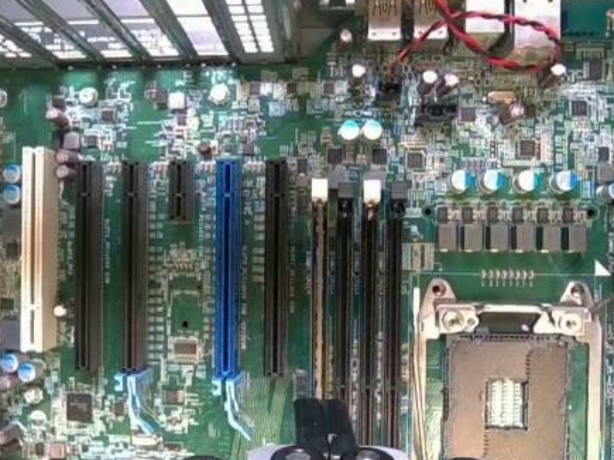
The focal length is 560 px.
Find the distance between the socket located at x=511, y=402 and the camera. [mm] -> Depth: 232 mm.
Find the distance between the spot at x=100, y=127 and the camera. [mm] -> Depth: 244 mm.
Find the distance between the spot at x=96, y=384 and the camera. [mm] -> Depth: 238 mm.
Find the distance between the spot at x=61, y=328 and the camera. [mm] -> Depth: 238 mm.
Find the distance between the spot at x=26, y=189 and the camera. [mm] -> Depth: 227 mm.
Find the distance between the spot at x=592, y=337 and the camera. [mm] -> Depth: 233 mm.
